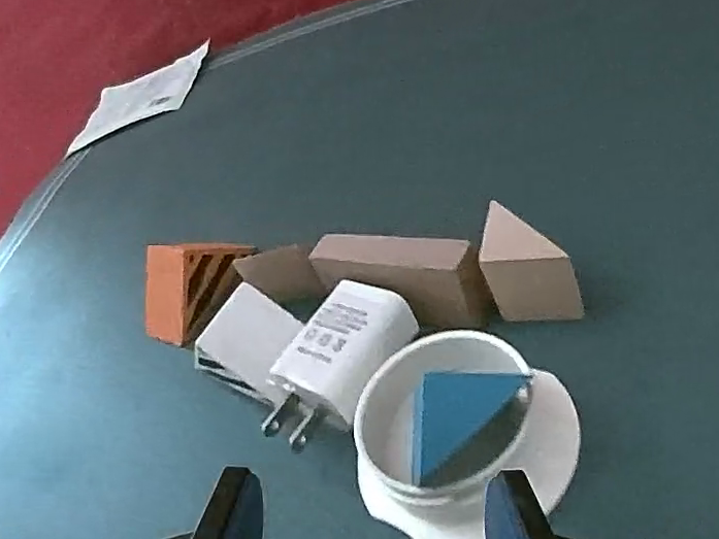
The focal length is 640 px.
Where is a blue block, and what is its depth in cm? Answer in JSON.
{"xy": [456, 408], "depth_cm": 14.5}
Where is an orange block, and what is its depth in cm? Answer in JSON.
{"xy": [187, 277], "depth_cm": 26.0}
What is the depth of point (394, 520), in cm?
17.0
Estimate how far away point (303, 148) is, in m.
0.341
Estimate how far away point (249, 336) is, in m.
0.219
